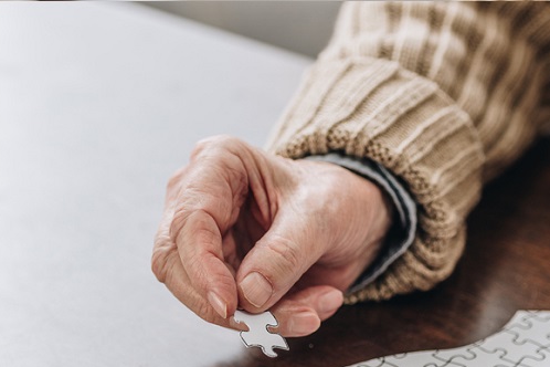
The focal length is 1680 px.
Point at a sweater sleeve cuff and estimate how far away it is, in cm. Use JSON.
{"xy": [397, 146], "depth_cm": 86.5}
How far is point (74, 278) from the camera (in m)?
0.859
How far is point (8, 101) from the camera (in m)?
1.061
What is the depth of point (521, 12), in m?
1.001
